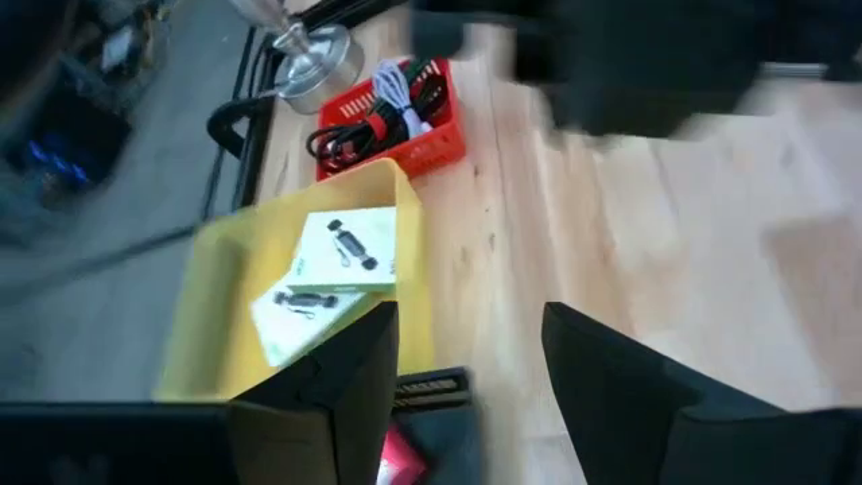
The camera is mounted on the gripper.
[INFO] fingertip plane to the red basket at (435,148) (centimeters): 31.4
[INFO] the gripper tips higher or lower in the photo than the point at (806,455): higher
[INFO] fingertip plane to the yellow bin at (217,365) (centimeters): 28.1
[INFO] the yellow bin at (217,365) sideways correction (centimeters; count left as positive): +23.4
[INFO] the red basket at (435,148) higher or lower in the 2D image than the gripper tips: higher
